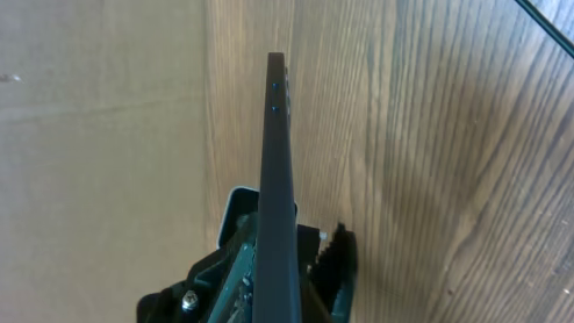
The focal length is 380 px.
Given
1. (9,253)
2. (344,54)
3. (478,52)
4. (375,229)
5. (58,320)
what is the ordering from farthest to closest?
(58,320), (9,253), (375,229), (344,54), (478,52)

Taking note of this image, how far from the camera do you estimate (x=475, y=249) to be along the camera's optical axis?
0.310 meters

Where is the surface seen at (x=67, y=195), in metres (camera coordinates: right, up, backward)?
(-0.261, -0.041, -0.447)

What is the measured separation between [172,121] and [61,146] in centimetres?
13.8

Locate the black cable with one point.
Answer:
[569, 49]

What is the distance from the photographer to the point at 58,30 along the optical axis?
380 mm

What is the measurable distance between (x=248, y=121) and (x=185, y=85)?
4.13 inches

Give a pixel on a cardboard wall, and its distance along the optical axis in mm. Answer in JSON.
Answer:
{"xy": [59, 128], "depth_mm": 414}

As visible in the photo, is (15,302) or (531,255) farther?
(15,302)

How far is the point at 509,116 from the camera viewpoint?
26.7cm

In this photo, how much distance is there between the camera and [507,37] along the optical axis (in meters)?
0.256

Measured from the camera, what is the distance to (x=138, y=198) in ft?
1.694

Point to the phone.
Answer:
(280, 174)

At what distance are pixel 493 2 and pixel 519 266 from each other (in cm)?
19.6

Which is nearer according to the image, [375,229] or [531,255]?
[531,255]

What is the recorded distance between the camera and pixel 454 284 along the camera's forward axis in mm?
331

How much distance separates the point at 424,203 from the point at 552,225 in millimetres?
95

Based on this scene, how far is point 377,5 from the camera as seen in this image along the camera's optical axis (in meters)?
0.317

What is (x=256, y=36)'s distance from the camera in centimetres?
42.8

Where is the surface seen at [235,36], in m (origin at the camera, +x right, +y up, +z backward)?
(-0.062, 0.151, -0.454)
